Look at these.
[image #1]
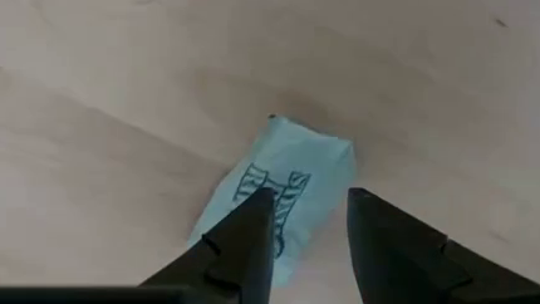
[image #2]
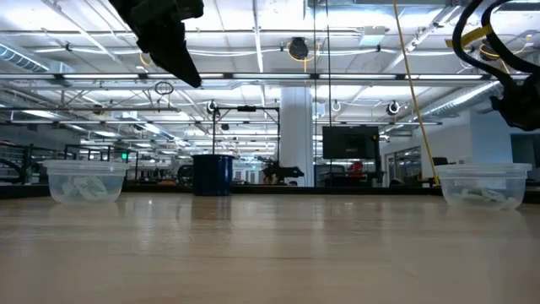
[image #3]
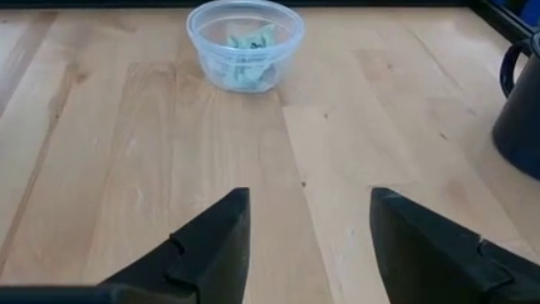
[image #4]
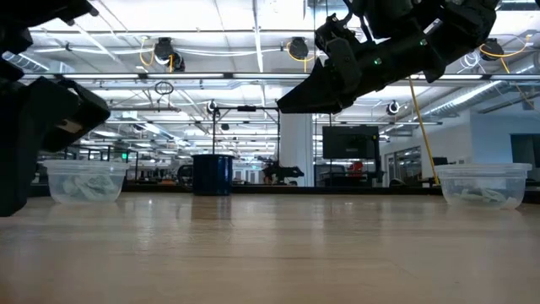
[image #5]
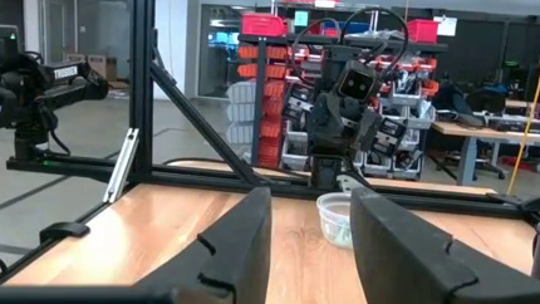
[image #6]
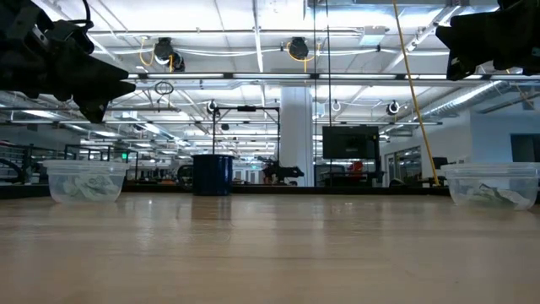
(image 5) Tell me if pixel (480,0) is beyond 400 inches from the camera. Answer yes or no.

no

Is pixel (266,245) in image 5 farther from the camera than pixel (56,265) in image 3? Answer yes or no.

no

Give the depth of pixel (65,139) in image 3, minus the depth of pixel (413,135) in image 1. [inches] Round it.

8 inches

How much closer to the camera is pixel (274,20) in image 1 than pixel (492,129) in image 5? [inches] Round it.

84 inches

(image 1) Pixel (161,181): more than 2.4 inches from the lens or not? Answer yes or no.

yes

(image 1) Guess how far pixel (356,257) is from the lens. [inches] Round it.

4 inches

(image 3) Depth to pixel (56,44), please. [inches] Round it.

16 inches

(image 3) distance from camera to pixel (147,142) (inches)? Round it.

12 inches

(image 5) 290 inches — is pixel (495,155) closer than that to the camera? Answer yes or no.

yes

